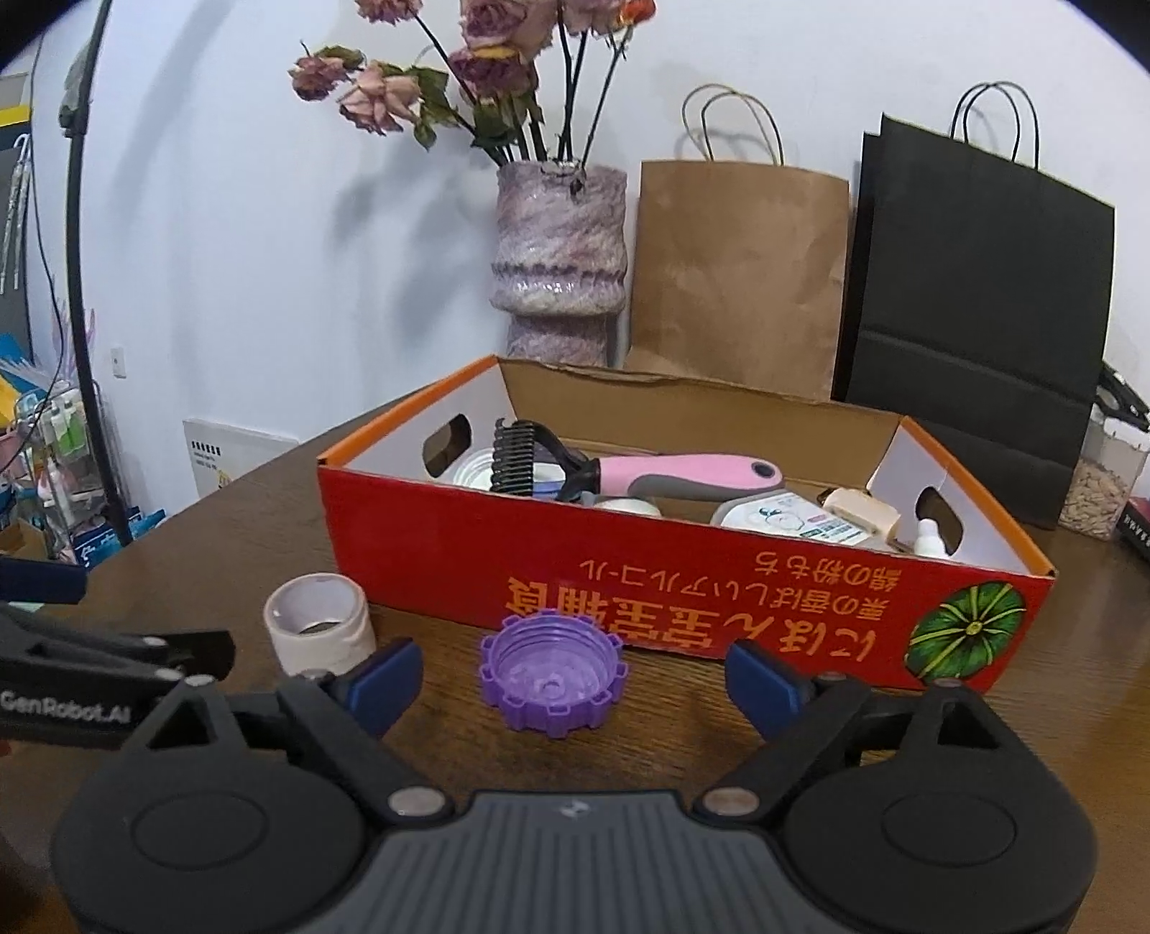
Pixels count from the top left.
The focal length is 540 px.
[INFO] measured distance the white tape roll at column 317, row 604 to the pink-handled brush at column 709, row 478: 21.2 centimeters
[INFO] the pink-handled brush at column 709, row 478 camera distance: 29.1 centimeters
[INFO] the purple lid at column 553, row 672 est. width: 5.2 centimeters
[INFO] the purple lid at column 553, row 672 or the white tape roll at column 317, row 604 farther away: the white tape roll
